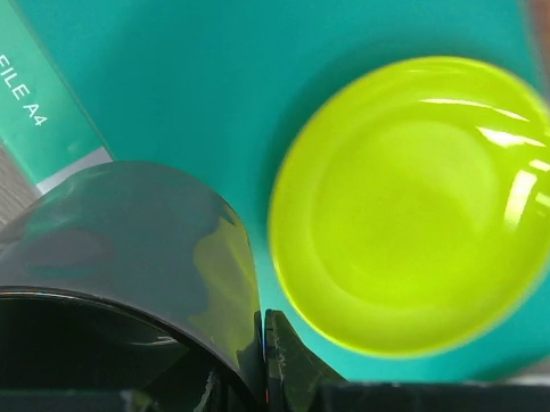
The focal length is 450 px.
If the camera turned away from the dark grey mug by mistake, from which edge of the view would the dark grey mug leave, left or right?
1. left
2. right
1
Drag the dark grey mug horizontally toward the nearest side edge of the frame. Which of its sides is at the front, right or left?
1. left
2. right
1
